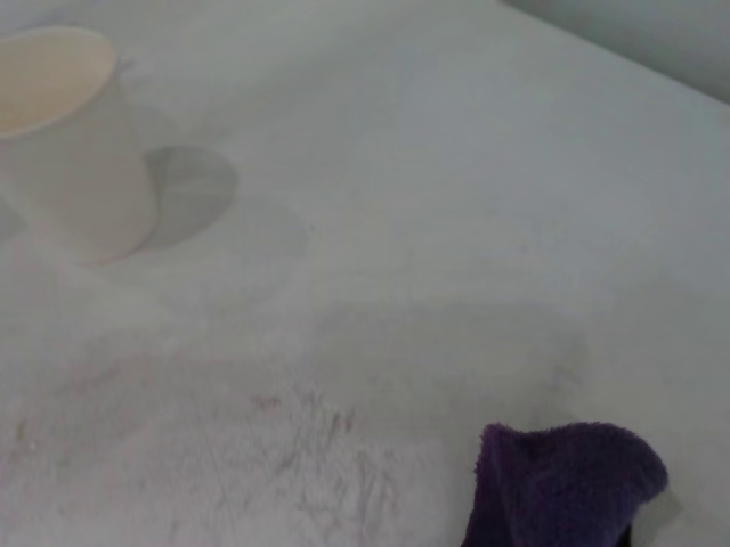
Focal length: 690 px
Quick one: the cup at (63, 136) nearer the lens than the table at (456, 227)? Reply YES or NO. YES.
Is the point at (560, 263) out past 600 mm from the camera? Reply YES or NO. NO.
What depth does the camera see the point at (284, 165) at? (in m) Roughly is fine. 0.38 m.
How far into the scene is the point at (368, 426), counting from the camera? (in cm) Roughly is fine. 28 cm.
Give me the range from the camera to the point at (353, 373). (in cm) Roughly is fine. 30 cm.
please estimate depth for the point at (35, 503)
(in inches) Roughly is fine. 11 in.
